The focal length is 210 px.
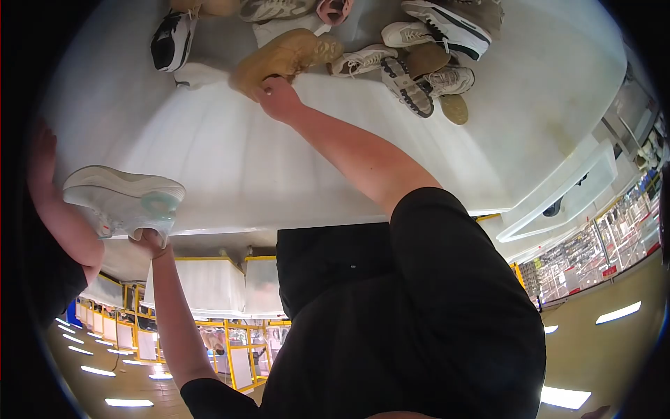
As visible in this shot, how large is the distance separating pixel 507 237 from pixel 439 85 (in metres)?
0.83

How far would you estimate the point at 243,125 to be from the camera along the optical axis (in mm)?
444

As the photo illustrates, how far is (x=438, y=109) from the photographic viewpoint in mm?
737

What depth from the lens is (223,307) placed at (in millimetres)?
1827

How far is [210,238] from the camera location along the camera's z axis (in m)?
2.20

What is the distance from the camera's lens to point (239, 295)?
2320mm

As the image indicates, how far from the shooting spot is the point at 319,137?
34.4 centimetres

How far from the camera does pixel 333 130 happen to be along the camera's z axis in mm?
333

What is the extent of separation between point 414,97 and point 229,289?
2407 mm

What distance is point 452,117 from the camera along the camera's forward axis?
0.72 m

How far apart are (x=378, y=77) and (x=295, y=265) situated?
0.77 metres

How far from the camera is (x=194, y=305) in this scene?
1.88 metres

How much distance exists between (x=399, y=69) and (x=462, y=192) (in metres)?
0.46

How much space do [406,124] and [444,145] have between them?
14.1cm

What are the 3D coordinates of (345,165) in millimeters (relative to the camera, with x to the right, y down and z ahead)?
(-10, -83, 337)

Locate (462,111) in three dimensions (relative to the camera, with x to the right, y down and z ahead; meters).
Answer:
(0.440, -0.416, 0.691)

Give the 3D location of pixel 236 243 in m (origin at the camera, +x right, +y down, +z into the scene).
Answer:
(-1.379, 0.321, 2.293)
